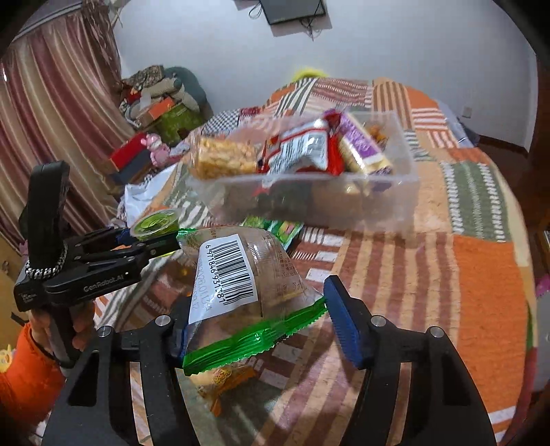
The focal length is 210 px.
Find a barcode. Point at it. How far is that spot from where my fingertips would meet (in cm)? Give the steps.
Where the fingertips would meet: pixel (270, 286), depth ≈ 12.9 cm
Barcode: pixel (241, 278), depth ≈ 8.8 cm
Forward = object depth − fingertip depth = 8.8 − 12.9 = -4.1 cm
Right of the fingertips ≈ -1.3 cm
Down from the fingertips ≈ -1.5 cm
Total distance = √(forward² + right² + down²) = √((-4.1)² + (-1.3)² + (-1.5)²) = 4.6 cm
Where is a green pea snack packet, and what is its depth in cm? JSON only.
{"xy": [278, 228], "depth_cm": 22.4}
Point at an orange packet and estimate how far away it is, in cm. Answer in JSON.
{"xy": [227, 377], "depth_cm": 11.5}
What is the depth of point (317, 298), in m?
0.107
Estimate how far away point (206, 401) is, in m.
0.118
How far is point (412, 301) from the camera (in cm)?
13.8
